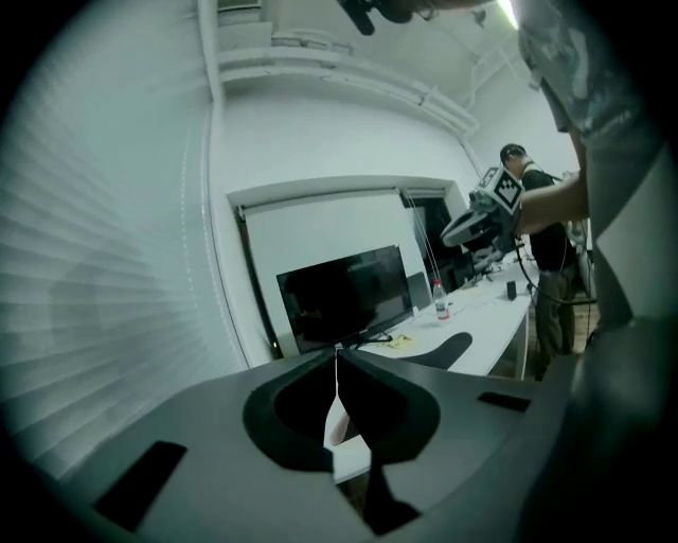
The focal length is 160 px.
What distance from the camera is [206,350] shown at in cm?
27.8

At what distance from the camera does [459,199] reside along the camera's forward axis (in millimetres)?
1490

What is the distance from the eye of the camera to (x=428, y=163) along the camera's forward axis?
136.4 cm

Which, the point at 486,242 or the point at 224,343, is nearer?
the point at 486,242

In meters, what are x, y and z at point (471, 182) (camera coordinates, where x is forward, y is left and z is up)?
(1.677, -1.860, 1.246)

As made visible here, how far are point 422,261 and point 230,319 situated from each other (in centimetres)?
139.5

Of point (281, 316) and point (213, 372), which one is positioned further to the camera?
point (281, 316)

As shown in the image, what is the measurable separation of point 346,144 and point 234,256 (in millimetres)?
1144

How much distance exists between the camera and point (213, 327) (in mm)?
357

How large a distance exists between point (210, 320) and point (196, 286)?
9.9cm

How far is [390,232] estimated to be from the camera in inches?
48.24

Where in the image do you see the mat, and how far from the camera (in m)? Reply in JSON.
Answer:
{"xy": [450, 348], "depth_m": 0.497}

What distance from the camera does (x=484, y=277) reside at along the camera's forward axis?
41.96 inches

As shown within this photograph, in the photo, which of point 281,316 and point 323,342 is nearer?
point 323,342

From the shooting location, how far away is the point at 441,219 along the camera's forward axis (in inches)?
64.46

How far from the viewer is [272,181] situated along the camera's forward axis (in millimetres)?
842

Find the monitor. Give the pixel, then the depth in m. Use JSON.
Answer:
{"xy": [344, 298], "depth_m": 0.713}

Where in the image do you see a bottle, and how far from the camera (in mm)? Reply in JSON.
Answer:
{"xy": [440, 300], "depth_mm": 699}

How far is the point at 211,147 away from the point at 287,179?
0.461 metres

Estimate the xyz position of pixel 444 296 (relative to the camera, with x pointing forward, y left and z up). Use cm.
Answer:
(69.7, -51.7, -12.2)
